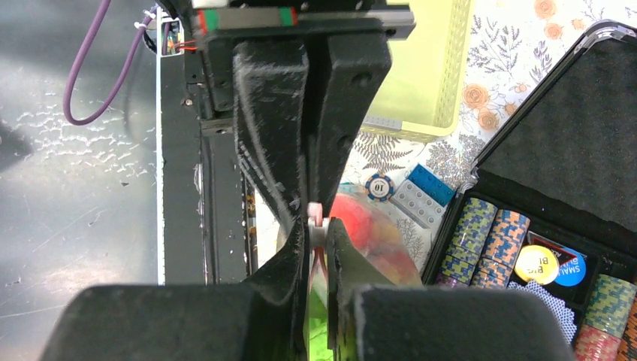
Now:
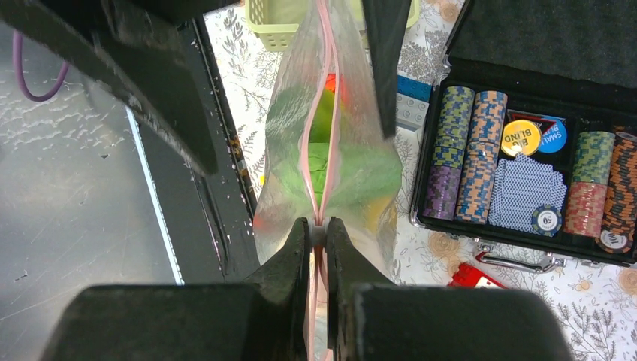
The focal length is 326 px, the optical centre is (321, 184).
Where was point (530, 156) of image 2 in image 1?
[543, 286]
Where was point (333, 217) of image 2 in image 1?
moved
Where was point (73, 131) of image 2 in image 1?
[103, 153]
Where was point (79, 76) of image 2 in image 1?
[123, 103]
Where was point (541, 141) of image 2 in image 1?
[558, 272]
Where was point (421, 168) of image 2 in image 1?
[429, 269]
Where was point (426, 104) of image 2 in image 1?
[443, 208]
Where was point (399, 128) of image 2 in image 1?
[414, 224]
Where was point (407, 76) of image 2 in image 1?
[433, 173]
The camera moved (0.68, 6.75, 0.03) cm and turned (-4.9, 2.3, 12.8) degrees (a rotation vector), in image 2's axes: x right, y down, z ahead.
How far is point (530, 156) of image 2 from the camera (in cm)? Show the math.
In image 1: (543, 286)
Lens distortion: small
Corrected for the turn = (543, 286) rotated by (4.9, -2.3, -12.8) degrees = (534, 206)
Disparity in y = 206 - 156 = 50 px
Pixels from centre = 206 - 184 = 22 px
Depth = (focal length × move down - pixels from centre × move ahead) / disparity = (326 × 6.75 - 22 × 0.03) / 50 = (2200.5 - 0.66) / 50 = 2199.84 / 50 = 44.0 cm
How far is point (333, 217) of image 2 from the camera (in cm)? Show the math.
In image 1: it moved, so can't triangulate
Depth ≈ 14.3 cm
